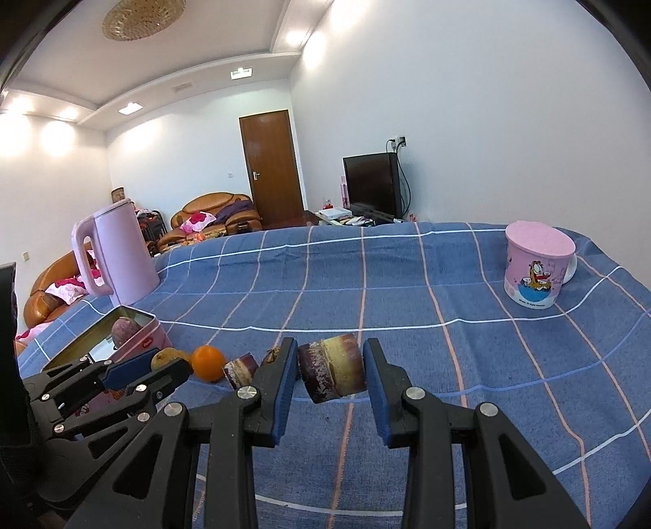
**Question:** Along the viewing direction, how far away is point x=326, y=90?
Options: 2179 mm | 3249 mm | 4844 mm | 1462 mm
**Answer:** 2179 mm

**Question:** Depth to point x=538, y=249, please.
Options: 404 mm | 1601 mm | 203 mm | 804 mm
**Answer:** 203 mm

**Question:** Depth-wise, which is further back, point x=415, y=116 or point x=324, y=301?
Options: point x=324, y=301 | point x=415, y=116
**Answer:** point x=415, y=116

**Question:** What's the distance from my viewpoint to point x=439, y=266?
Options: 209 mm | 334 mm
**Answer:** 334 mm

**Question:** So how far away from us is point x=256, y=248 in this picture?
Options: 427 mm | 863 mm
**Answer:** 427 mm

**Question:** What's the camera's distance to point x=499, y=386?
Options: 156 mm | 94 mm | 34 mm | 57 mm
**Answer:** 156 mm

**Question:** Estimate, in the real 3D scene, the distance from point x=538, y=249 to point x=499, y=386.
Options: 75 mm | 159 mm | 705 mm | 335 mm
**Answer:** 159 mm

